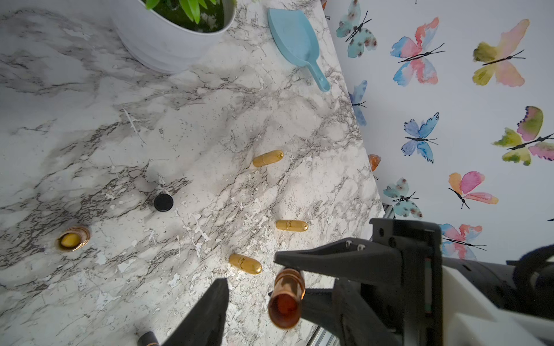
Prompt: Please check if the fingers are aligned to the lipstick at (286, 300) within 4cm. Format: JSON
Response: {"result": true}

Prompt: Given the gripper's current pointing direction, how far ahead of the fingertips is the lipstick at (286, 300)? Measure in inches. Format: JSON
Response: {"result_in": 0.4}

